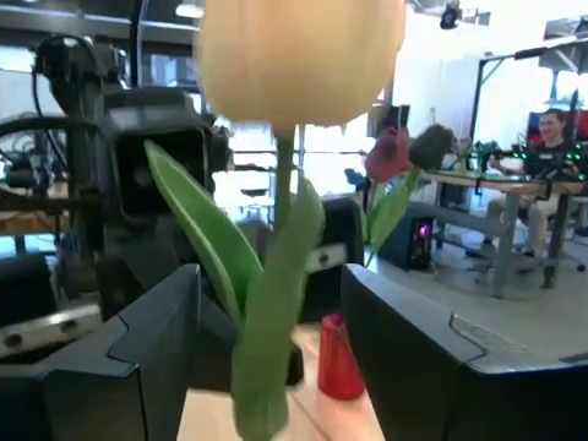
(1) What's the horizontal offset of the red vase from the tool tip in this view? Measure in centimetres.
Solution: 10.6 cm to the right
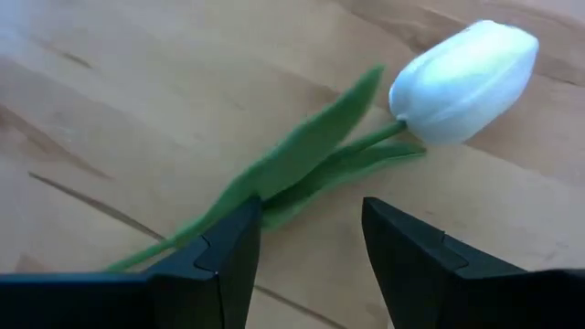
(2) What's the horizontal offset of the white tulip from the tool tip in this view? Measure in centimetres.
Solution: 4.0 cm to the right
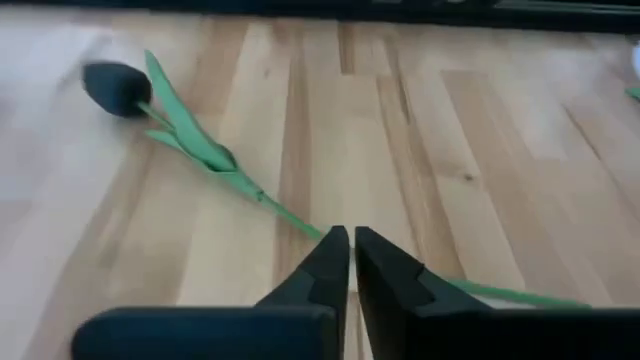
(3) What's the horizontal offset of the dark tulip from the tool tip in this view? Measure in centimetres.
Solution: 14.2 cm to the left
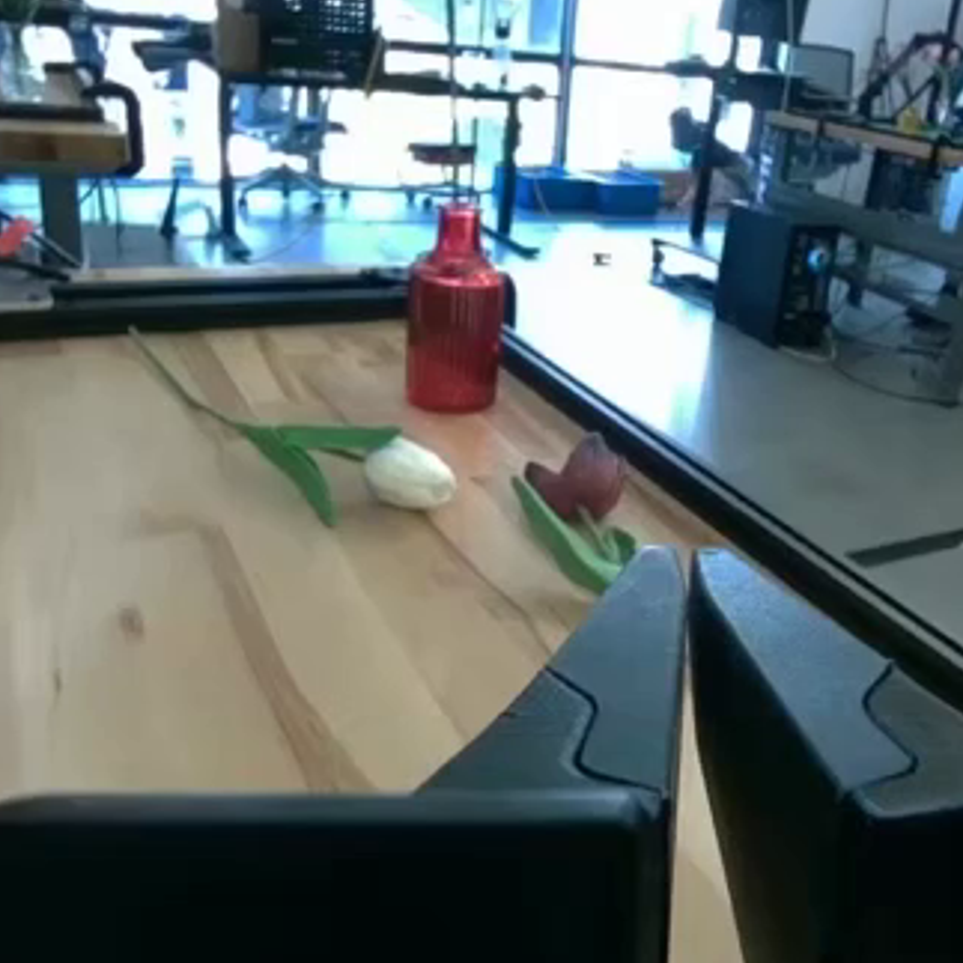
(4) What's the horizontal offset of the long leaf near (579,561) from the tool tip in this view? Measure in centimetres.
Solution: 2.5 cm to the left
